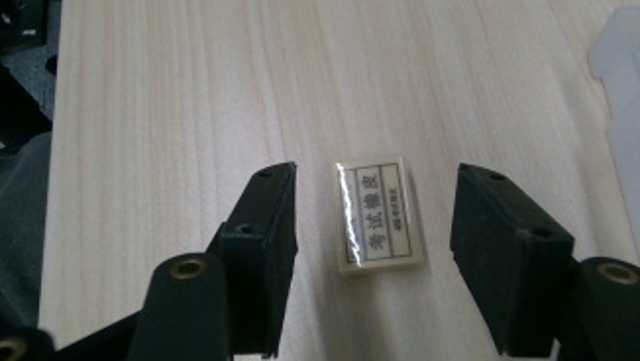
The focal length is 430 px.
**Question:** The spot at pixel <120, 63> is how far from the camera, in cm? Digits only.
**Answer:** 16.7

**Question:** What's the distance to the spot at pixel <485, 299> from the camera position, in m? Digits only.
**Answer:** 0.083

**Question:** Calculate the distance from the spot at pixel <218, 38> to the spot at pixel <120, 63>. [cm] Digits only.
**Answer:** 4.0

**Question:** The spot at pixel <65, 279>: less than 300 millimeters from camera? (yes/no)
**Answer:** Yes

